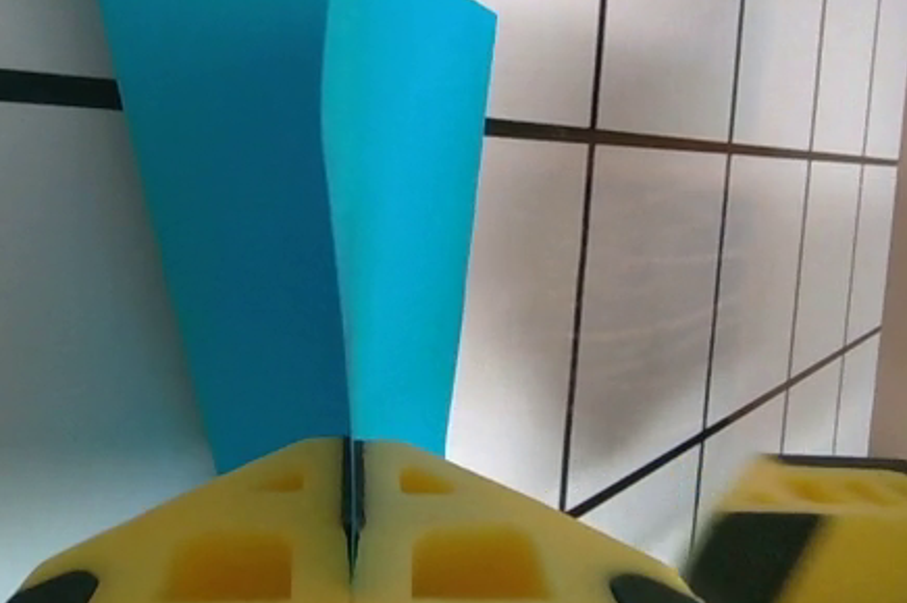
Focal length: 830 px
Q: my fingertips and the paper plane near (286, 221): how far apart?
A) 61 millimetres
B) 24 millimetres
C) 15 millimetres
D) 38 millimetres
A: D) 38 millimetres
